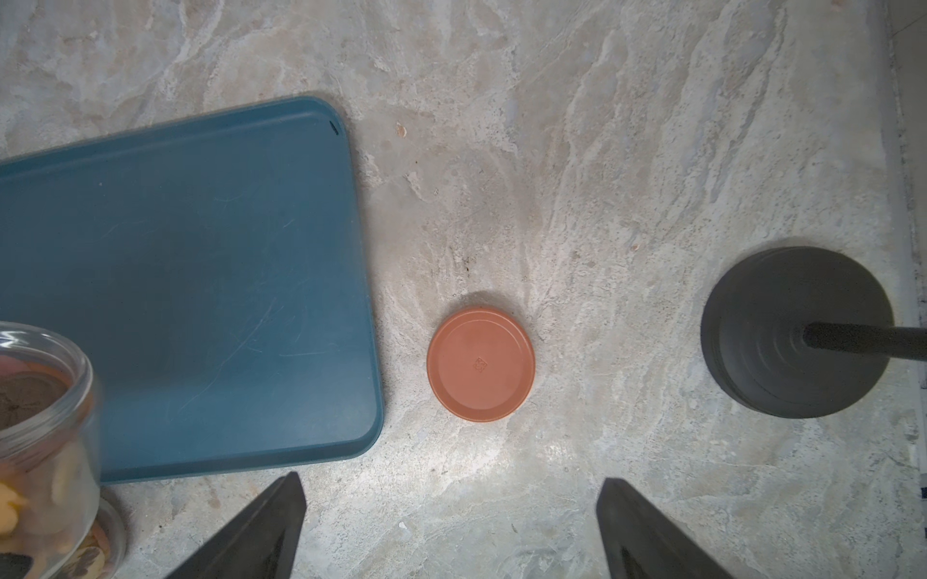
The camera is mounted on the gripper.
1. If the blue tray at pixel <181, 248> were dragged vertically to the bottom of the photo, would the bottom-left quarter contain it?
yes
2. Would a person facing the camera need to reach to their left to get the blue tray at pixel <181, 248>?
no
